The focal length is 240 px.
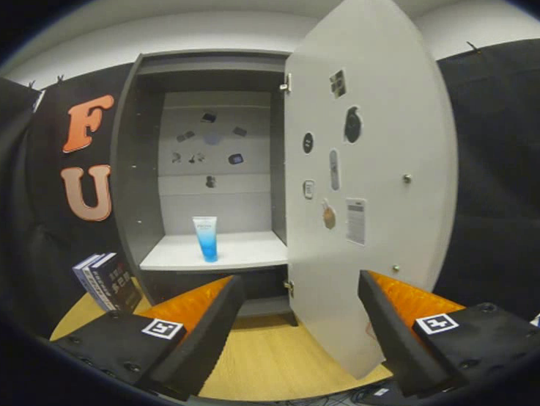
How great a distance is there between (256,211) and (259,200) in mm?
47

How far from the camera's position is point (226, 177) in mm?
776

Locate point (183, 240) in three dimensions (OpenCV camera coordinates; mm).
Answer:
(-273, 134, 712)

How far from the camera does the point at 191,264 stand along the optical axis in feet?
1.809

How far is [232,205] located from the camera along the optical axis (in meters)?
0.794

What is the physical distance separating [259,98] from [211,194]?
41.4cm

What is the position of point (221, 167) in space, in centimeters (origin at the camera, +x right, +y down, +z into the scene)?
(-16.0, -13.3, 76.9)

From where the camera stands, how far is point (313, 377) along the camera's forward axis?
1.402 ft

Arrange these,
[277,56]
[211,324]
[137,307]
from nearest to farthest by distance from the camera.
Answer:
1. [211,324]
2. [277,56]
3. [137,307]

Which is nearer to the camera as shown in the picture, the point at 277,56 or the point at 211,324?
the point at 211,324

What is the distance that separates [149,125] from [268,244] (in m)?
0.536

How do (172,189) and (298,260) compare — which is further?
(172,189)

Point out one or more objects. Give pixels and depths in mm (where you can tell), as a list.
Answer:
- wooden table [264, 363]
- grey cabinet [137, 165]: 541 mm

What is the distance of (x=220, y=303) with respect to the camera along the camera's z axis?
113mm

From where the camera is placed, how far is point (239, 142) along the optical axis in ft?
2.536

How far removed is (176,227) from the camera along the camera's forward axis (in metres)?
0.756

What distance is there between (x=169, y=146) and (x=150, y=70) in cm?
32.3

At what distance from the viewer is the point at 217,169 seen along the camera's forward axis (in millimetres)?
767
